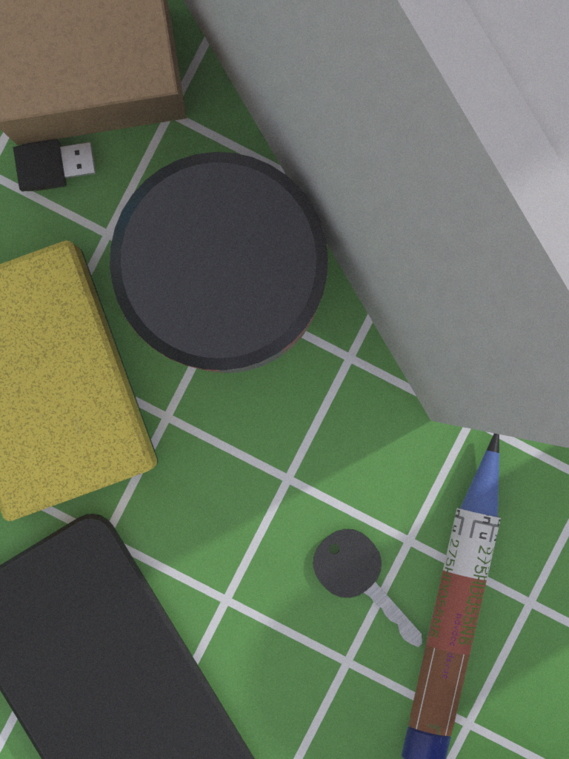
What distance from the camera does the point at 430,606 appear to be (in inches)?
33.42

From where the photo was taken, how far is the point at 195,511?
33.43 inches

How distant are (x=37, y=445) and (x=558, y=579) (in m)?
0.21

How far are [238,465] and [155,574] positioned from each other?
53mm

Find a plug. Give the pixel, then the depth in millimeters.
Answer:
(51,164), 840 millimeters

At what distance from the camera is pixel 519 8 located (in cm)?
32.0

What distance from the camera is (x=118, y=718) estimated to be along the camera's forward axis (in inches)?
33.09

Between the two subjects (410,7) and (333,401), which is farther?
(333,401)

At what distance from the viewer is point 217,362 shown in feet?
2.43

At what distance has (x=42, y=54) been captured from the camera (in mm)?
779

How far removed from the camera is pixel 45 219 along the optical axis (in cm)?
85.0

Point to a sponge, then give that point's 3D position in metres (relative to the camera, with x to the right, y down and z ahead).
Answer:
(61, 387), at (-0.082, 0.003, 0.810)

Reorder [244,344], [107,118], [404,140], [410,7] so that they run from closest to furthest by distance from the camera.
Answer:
[410,7] → [404,140] → [244,344] → [107,118]

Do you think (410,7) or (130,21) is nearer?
(410,7)

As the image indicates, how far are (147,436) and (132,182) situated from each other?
9.9cm

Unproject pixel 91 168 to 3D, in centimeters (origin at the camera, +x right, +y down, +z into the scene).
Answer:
(-7.4, -8.1, 84.2)

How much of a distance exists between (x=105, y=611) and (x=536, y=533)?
6.64 inches

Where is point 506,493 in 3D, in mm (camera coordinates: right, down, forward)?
(86, 44, 849)

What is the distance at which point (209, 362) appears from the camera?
0.74 metres
